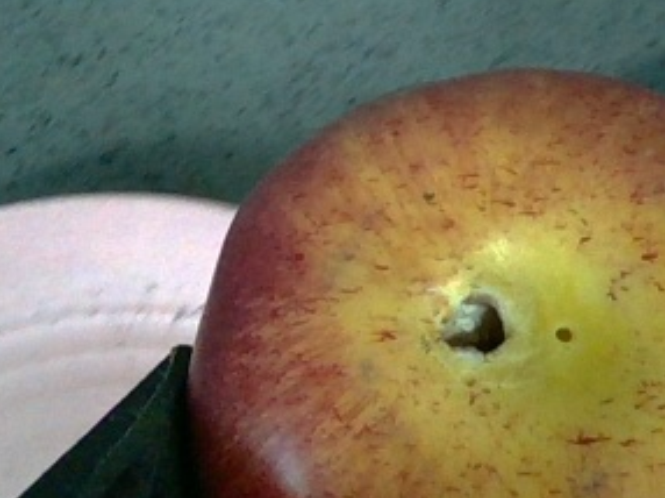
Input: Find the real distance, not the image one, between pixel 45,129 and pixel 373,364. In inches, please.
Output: Approx. 8.0 inches.
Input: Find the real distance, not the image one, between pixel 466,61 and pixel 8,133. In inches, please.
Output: Approx. 5.1 inches.
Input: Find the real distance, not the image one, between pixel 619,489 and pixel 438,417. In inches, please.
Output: Approx. 0.6 inches.
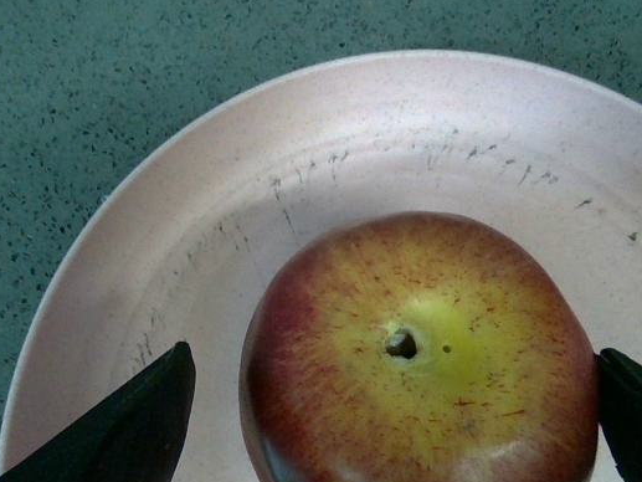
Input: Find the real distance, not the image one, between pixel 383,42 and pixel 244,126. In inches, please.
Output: Approx. 2.9 inches.
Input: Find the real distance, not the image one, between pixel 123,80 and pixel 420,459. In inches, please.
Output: Approx. 7.2 inches.
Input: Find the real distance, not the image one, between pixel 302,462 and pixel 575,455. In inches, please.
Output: Approx. 1.7 inches.
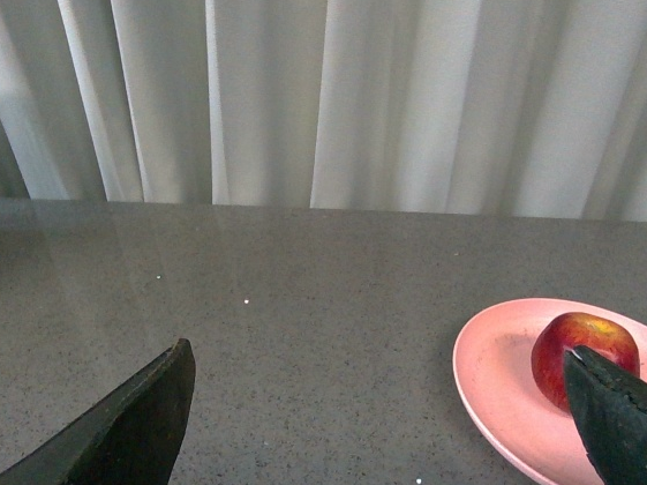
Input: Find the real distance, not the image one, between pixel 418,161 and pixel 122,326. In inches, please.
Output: Approx. 17.6 inches.
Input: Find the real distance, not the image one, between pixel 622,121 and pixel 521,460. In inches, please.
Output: Approx. 20.7 inches.
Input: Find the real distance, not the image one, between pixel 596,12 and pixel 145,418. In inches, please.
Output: Approx. 26.7 inches.
